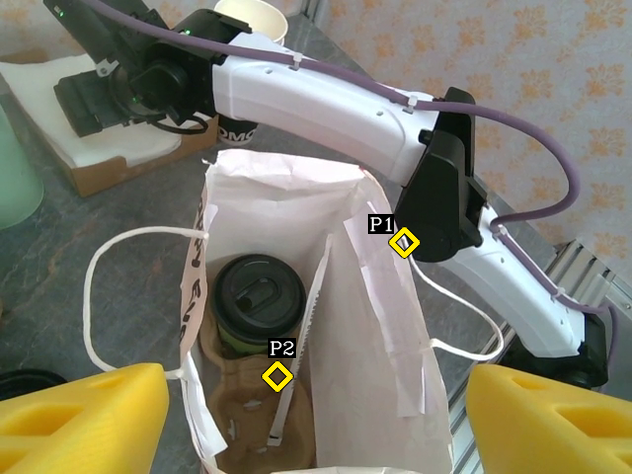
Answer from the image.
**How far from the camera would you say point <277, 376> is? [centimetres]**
41.0 centimetres

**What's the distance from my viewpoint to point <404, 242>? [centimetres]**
26.6 centimetres

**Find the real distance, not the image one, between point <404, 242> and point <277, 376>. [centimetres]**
22.6 centimetres

